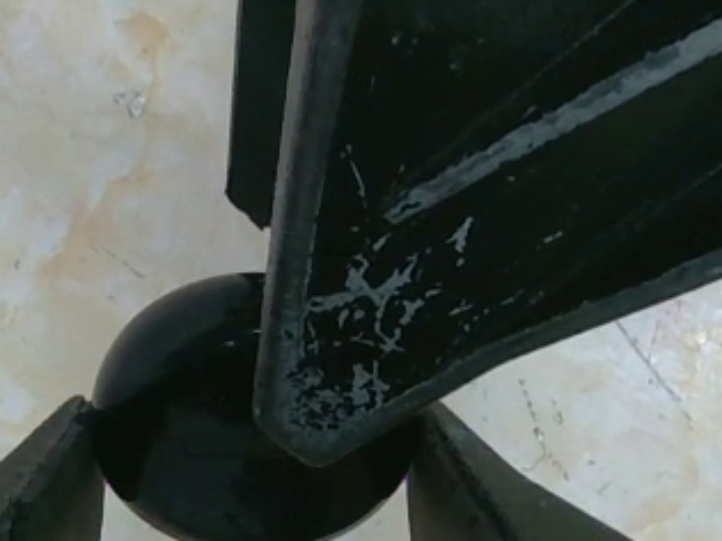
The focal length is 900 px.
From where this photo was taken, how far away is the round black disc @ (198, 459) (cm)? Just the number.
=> 12
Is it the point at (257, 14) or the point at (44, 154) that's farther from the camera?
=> point at (44, 154)
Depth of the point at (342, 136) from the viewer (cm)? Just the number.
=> 9
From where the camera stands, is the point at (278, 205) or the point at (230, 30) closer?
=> point at (278, 205)
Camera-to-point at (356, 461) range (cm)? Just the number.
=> 13
